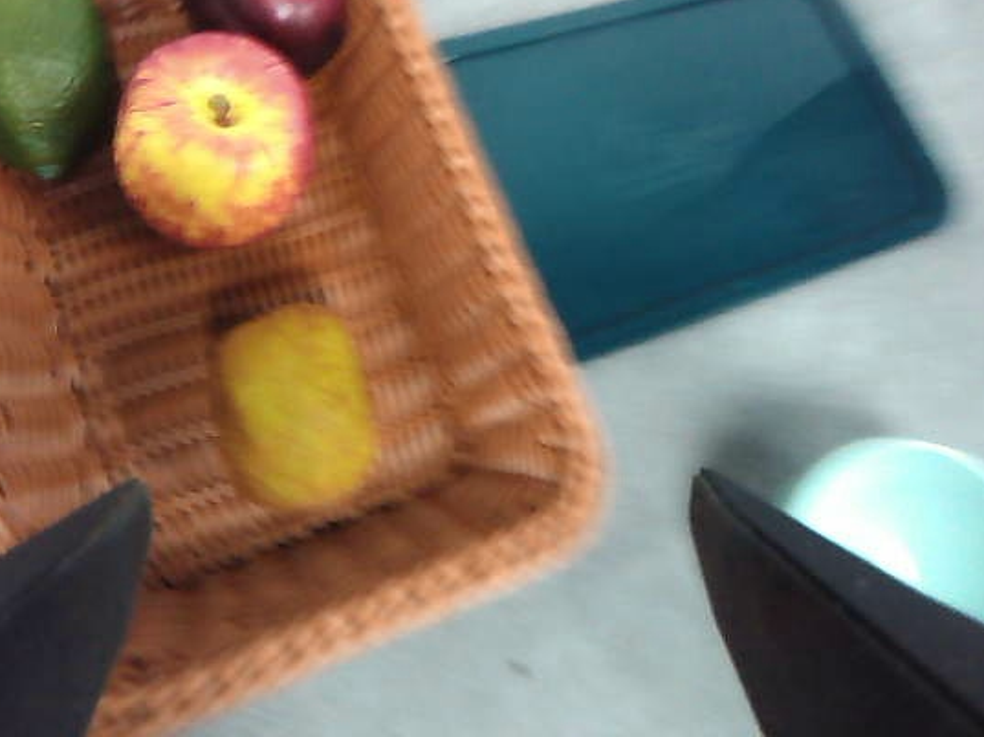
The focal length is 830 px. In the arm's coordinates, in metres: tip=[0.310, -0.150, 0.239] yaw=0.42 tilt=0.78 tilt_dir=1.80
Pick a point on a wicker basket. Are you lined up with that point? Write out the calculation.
Wicker basket: at (63, 325)
Where the gripper would land if it went straight down: (341, 585)
Offset right in the image ~ -0.105 m
Offset up in the image ~ 0.095 m
Image right, in the arm's axes = (cos(yaw), sin(yaw)) = (cos(0.42), sin(0.42)) = (0.913, 0.408)
Image up, in the arm's axes = (-sin(yaw), cos(yaw)) = (-0.408, 0.913)
Move = offset right * image right + offset up * image up = -0.105 * (0.913, 0.408) + 0.095 * (-0.408, 0.913) = (-0.135, 0.044) m
Goal = tip + move = (0.310, -0.150) + (-0.135, 0.044) = (0.175, -0.106) m
Length of the move = sqrt((-0.135)**2 + 0.044**2) = 0.142 m
Lined up (within 0.02 m)? 0.142 >= 0.02, so no
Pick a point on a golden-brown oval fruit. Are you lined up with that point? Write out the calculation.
Golden-brown oval fruit: at (294, 398)
Where the gripper would land if it went straight down: (341, 585)
Offset right in the image ~ -0.019 m
Offset up in the image ~ 0.056 m
Image right, in the arm's axes = (cos(yaw), sin(yaw)) = (cos(0.42), sin(0.42)) = (0.913, 0.408)
Image up, in the arm's axes = (-sin(yaw), cos(yaw)) = (-0.408, 0.913)
Move = offset right * image right + offset up * image up = -0.019 * (0.913, 0.408) + 0.056 * (-0.408, 0.913) = (-0.040, 0.043) m
Goal = tip + move = (0.310, -0.150) + (-0.040, 0.043) = (0.270, -0.107) m
Length of the move = sqrt((-0.040)**2 + 0.043**2) = 0.059 m
Lined up (within 0.02 m)? 0.059 >= 0.02, so no
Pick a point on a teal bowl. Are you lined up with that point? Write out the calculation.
Teal bowl: at (900, 503)
Where the gripper would land if it went straight down: (341, 585)
Offset right in the image ~ 0.244 m
Offset up in the image ~ 0.039 m
Image right, in the arm's axes = (cos(yaw), sin(yaw)) = (cos(0.42), sin(0.42)) = (0.913, 0.408)
Image up, in the arm's axes = (-sin(yaw), cos(yaw)) = (-0.408, 0.913)
Move = offset right * image right + offset up * image up = 0.244 * (0.913, 0.408) + 0.039 * (-0.408, 0.913) = (0.207, 0.135) m
Goal = tip + move = (0.310, -0.150) + (0.207, 0.135) = (0.517, -0.015) m
Length of the move = sqrt(0.207**2 + 0.135**2) = 0.247 m
Lined up (within 0.02 m)? 0.247 >= 0.02, so no
